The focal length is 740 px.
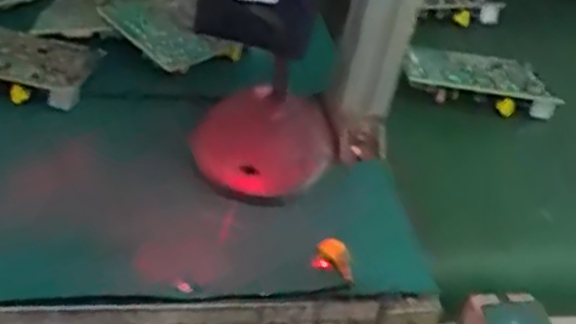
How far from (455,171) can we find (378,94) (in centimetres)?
13.6

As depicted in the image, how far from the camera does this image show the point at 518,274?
1.851 ft

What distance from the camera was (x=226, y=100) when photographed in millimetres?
612

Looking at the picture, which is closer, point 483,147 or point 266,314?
point 266,314

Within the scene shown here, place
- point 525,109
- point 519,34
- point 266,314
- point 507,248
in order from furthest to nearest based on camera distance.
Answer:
point 519,34 → point 525,109 → point 507,248 → point 266,314

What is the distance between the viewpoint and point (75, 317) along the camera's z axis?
1.490ft

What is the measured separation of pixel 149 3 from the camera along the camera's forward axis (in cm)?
64.2

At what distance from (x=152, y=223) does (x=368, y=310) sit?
172mm

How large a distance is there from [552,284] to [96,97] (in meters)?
0.388

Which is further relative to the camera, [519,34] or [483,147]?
[519,34]

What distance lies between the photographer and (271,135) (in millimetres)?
587

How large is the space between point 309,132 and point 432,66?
6.49 inches

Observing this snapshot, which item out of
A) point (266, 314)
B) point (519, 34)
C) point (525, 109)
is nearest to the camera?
point (266, 314)

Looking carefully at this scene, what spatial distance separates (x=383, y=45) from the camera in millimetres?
562

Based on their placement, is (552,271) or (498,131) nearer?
(552,271)

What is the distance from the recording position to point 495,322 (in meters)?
0.456

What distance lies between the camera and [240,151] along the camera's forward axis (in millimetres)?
572

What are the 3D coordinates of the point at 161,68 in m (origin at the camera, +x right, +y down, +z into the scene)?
(-0.107, -0.079, 0.620)

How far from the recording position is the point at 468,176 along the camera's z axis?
2.224ft

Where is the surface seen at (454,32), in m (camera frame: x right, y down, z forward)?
(0.178, -0.140, 0.794)

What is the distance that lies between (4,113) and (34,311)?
202mm

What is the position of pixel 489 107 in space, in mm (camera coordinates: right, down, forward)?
(183, -50, 675)
